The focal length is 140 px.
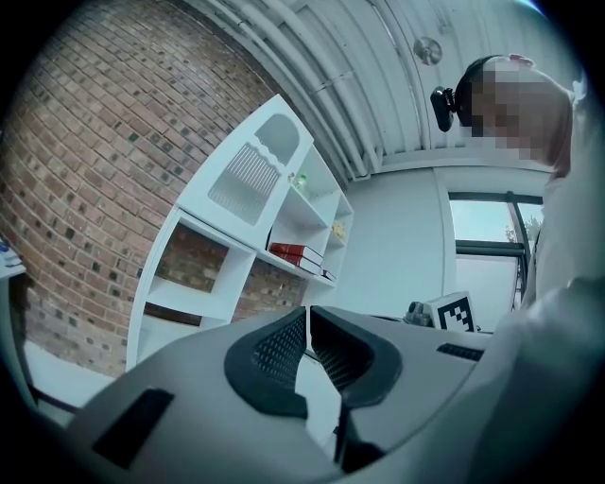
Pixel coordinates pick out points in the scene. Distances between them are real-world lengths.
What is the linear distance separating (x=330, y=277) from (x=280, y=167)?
714 mm

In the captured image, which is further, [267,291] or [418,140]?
[418,140]

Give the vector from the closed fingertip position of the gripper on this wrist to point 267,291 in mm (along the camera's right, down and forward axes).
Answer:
(-247, 294, 782)

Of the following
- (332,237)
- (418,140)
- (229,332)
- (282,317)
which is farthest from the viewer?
(418,140)

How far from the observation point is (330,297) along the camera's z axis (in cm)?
97.2

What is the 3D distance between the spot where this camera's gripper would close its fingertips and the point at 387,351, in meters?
0.070

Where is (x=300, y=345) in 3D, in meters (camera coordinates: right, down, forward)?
(-0.002, 0.077, 0.088)

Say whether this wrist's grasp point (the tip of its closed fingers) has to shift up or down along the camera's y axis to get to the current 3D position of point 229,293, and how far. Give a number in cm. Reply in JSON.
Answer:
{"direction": "down", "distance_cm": 14.8}

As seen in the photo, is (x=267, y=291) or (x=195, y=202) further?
(x=267, y=291)

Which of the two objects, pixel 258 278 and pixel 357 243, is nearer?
pixel 258 278

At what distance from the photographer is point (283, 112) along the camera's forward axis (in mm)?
518

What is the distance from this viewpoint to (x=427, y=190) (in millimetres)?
1136

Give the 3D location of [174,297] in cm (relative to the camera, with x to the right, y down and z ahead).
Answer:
(-39.7, 18.0, 33.3)

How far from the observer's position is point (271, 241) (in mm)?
830

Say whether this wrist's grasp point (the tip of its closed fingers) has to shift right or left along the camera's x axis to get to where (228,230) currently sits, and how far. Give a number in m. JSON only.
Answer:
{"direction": "left", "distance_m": 0.235}

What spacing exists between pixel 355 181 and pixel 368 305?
136.3 centimetres

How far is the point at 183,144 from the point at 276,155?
46.4 centimetres

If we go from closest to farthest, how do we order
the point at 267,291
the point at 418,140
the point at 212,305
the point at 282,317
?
the point at 282,317 → the point at 212,305 → the point at 267,291 → the point at 418,140

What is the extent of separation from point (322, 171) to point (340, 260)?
0.638 meters

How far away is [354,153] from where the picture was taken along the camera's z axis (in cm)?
125.9

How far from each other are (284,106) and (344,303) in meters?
1.424

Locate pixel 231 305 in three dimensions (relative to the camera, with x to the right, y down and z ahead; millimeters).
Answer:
(-249, 232, 436)

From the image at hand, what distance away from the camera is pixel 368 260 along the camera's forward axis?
122.6cm

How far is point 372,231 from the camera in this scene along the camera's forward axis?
1322 millimetres

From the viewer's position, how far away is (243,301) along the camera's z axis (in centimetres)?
76.2

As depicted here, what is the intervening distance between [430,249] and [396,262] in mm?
311

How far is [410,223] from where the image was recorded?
113.2 cm
